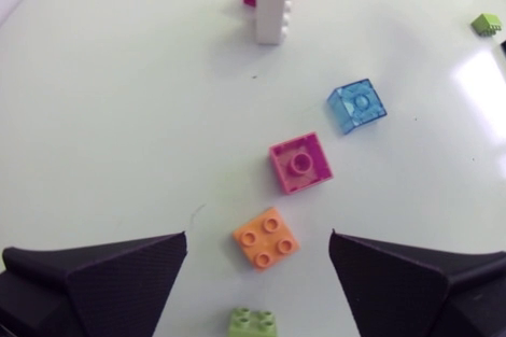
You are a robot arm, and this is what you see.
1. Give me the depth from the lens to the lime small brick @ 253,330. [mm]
132 millimetres
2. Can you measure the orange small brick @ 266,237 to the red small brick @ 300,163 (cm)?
5.2 centimetres
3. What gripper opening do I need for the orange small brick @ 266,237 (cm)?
3.4 centimetres
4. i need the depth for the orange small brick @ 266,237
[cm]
15.2 centimetres
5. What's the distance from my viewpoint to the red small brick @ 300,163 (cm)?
15.3 centimetres
